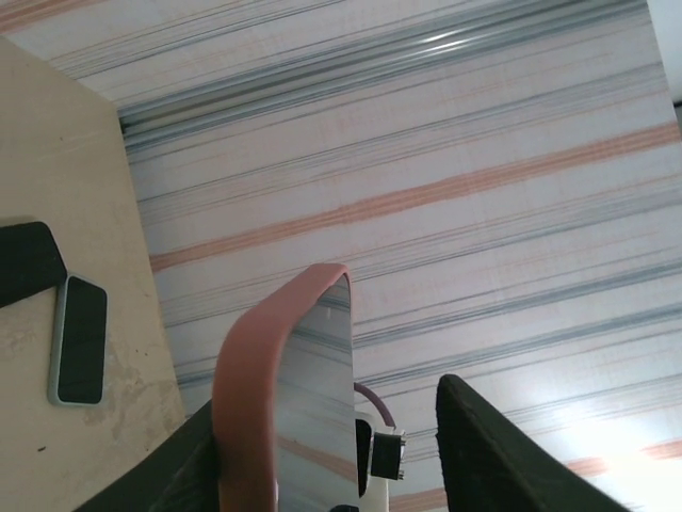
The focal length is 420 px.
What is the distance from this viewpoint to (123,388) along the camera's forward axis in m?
0.553

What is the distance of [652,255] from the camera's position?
27.94 inches

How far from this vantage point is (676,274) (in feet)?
2.317

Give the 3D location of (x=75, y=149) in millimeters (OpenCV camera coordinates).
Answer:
(-363, -143, 570)

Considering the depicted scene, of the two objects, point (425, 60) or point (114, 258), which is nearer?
point (114, 258)

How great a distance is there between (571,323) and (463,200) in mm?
285

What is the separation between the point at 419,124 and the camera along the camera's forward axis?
739 mm

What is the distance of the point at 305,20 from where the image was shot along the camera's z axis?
0.605 metres

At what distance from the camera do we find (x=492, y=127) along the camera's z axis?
0.731 metres

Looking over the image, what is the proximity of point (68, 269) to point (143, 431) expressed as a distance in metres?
0.245

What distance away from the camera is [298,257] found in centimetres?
75.1

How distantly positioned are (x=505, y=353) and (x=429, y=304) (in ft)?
0.513

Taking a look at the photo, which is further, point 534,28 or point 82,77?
point 534,28

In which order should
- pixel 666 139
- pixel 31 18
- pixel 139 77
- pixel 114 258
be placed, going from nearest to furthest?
pixel 31 18 → pixel 114 258 → pixel 139 77 → pixel 666 139

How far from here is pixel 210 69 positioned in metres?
0.674

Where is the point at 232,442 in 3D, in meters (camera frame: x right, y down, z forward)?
(-0.019, 0.035, 0.077)

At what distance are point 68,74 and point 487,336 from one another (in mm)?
777

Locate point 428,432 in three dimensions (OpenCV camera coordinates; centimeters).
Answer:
(16.3, 31.6, 73.0)

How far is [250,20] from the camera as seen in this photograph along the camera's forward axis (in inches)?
22.71

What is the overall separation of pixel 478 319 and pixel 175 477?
724 millimetres

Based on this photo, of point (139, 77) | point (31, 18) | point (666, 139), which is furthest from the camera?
point (666, 139)

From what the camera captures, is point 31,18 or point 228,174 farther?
point 228,174

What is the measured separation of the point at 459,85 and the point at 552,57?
0.553ft
